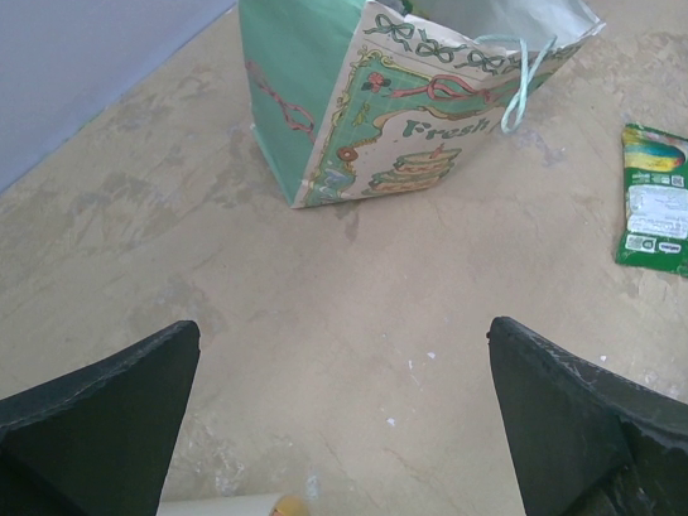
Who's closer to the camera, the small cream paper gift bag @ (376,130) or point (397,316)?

The small cream paper gift bag @ (376,130)

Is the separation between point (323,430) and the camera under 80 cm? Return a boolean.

True

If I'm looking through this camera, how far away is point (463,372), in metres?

0.456 m

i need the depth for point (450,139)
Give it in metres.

0.418 m

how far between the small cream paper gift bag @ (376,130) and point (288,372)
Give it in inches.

9.2 in

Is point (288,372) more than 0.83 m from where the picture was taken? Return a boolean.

False

